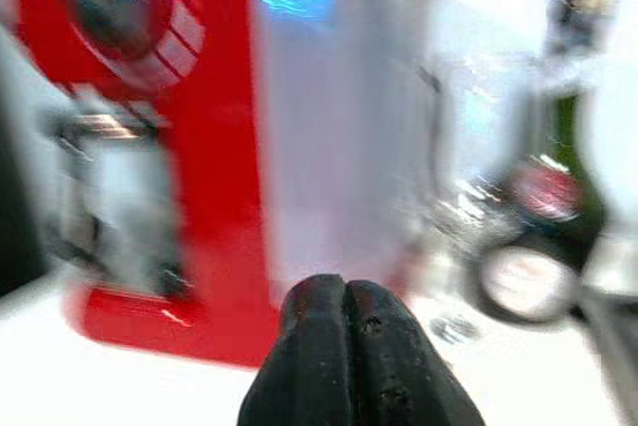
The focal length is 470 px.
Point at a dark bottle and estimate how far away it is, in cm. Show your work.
Pixel: (527, 274)
Endpoints: (516, 321), (576, 123)
Size in the image = √((576 - 516)² + (321 - 123)²) = 207 px
True size ≈ 14.4 cm
Distance from the camera = focal length · true size / size in the image = 470 · 14.4 / 207 = 32.7 cm
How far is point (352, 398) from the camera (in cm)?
6.4
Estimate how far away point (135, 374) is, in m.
0.313
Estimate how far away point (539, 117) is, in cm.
31.0
